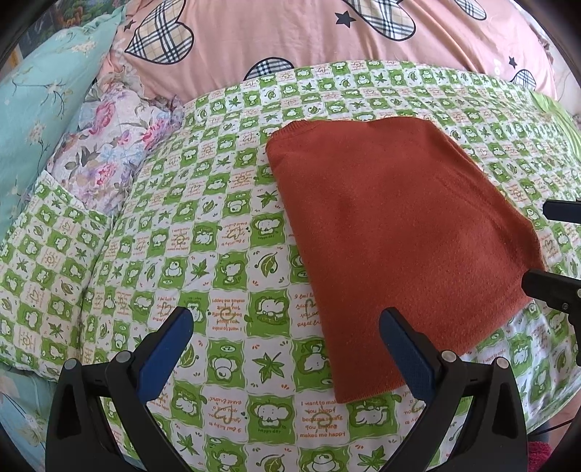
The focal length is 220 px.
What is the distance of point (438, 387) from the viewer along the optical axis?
0.050 meters

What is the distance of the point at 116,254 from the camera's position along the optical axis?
0.946 ft

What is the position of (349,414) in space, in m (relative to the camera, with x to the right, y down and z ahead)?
(0.048, 0.128, 0.128)

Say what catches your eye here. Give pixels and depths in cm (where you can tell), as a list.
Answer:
- teal floral pillow (32,108)
- rust-orange knit garment (392,232): 16.7 cm
- green-and-white checked bedsheet (217,254): 24.2 cm

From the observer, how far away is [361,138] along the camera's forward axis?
244mm

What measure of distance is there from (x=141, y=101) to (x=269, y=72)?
32.0 centimetres

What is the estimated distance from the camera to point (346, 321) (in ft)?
0.481

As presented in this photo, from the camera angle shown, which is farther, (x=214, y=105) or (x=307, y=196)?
(x=214, y=105)

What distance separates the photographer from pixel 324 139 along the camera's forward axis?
254 mm

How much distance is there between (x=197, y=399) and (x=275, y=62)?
59.3 cm

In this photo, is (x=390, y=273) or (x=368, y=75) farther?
(x=368, y=75)

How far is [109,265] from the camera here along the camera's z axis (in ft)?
0.911

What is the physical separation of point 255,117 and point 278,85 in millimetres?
109

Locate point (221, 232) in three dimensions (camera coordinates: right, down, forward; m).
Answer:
(-0.075, -0.013, 0.255)

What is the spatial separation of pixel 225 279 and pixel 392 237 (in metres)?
0.163

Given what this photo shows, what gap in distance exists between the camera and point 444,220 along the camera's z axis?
0.525 feet

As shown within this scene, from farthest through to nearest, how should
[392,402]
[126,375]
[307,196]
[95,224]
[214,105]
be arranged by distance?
1. [214,105]
2. [95,224]
3. [307,196]
4. [392,402]
5. [126,375]

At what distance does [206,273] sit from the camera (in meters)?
0.231
